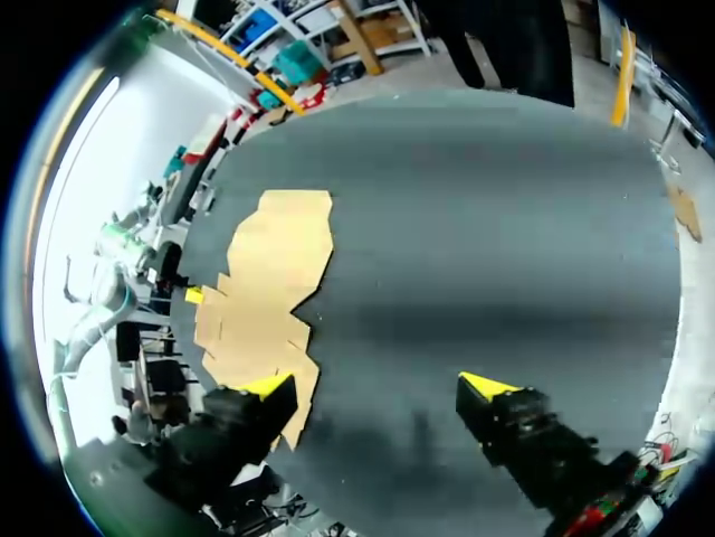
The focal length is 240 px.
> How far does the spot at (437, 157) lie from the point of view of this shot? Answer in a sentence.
The spot at (437, 157) has a depth from the camera of 25.6 centimeters.
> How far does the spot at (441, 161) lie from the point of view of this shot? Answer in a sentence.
The spot at (441, 161) has a depth from the camera of 25.2 centimeters.
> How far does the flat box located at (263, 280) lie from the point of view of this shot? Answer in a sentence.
The flat box located at (263, 280) has a depth from the camera of 34.9 centimeters.
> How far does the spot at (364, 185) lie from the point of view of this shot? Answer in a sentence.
The spot at (364, 185) has a depth from the camera of 29.6 centimeters.
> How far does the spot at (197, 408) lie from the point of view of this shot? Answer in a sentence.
The spot at (197, 408) has a depth from the camera of 184.6 centimeters.
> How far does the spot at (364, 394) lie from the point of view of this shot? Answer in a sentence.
The spot at (364, 394) has a depth from the camera of 23.8 centimeters.
